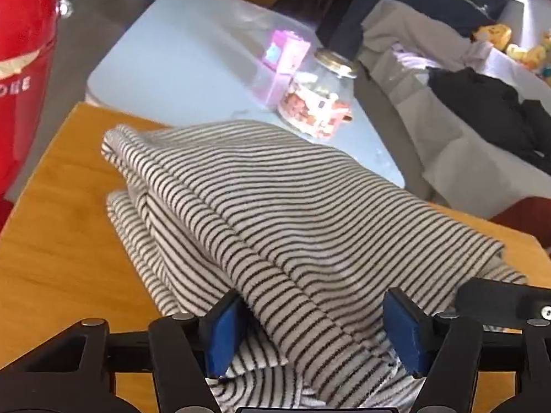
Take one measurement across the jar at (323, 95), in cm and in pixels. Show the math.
Real span ≈ 12.0 cm
Endpoints: (293, 78), (350, 110)
Apparent span = √((350 - 293)² + (110 - 78)²) = 65 px
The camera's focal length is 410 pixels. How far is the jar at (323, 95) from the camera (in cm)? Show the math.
Distance = focal length × real span / apparent span = 410 × 12.0 / 65 = 75.7 cm
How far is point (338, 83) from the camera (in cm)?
71.2
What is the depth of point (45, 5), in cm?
42.3
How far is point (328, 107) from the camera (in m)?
0.717
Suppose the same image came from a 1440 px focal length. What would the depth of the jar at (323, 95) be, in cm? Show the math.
Distance = focal length × real span / apparent span = 1440 × 12.0 / 65 = 265.8 cm
